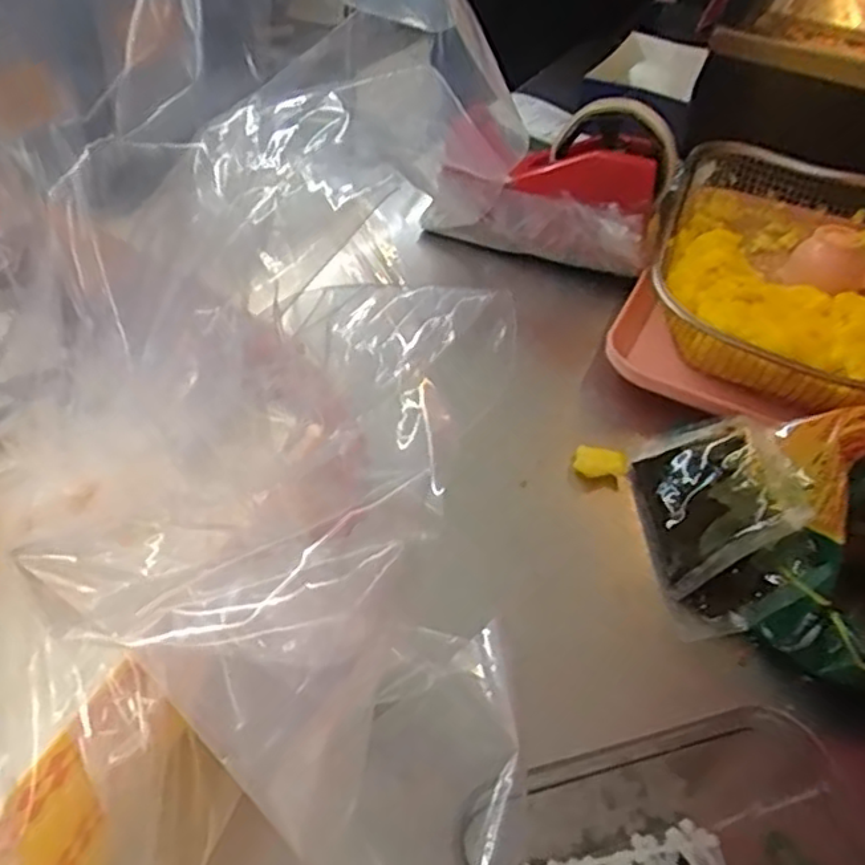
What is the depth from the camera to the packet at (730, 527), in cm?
38.6
